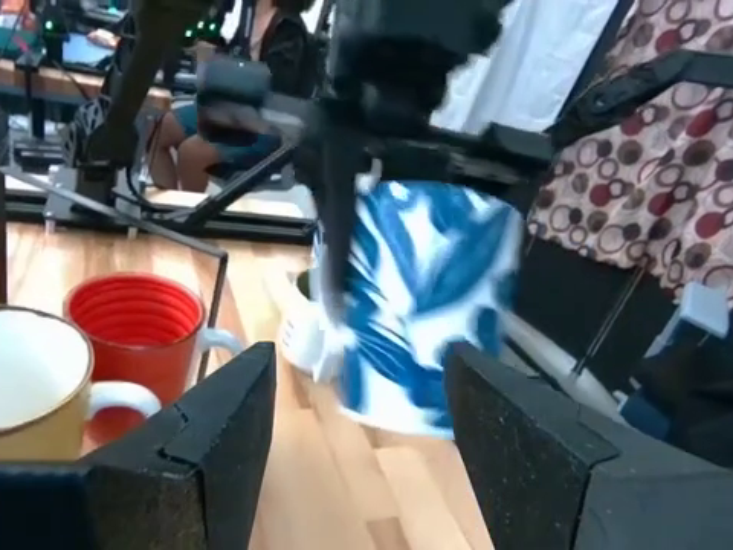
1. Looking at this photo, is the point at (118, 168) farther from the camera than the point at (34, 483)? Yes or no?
Yes.
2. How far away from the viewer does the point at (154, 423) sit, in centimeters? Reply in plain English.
Close to 6.5cm.
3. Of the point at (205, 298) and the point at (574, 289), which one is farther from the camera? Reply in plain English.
The point at (574, 289) is farther.
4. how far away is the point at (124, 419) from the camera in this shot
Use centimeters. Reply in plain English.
Close to 29.2cm.
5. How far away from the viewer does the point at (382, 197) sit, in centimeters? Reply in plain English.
Roughly 23.1cm from the viewpoint.
